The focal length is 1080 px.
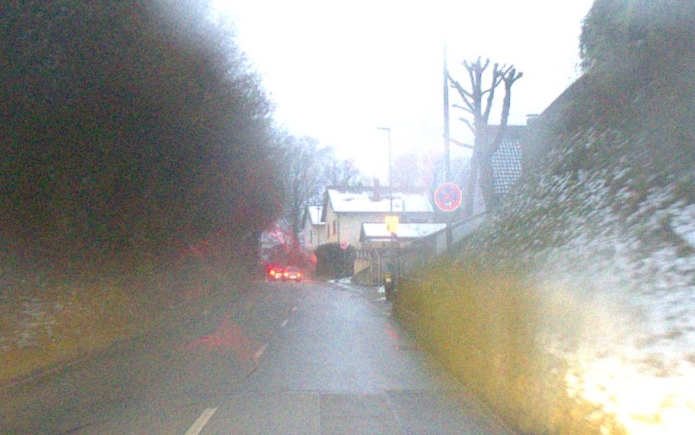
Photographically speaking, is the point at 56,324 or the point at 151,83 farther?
the point at 151,83

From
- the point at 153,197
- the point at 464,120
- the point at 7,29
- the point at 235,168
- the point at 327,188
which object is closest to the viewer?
the point at 7,29

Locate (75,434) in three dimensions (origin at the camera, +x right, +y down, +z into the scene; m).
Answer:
(-2.49, 1.89, 9.78)

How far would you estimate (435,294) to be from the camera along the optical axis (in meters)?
21.0

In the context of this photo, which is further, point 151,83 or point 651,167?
point 151,83

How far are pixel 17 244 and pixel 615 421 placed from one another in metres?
14.3

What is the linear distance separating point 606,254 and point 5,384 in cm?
804

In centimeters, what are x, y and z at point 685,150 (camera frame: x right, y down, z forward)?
(334, -63, 1076)

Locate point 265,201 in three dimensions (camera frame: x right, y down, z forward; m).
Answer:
(-4.10, -0.75, 53.99)

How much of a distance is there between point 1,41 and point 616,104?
897 cm

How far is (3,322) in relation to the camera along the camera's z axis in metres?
15.4

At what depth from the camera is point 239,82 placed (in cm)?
2881

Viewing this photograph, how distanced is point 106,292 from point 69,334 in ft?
17.8

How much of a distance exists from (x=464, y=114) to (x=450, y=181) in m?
1.40

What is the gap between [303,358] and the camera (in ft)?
57.5

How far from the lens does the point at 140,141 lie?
28190 mm

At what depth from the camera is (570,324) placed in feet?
31.4

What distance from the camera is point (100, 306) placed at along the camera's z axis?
21.4 meters

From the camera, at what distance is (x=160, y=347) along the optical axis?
20.7m

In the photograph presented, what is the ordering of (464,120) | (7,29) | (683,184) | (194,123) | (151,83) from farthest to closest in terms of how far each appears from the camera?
(464,120) > (194,123) > (151,83) > (7,29) > (683,184)

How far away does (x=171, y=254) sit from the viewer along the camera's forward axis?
34.9m

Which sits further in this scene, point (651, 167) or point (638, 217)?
point (651, 167)

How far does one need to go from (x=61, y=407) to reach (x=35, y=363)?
12.6 feet
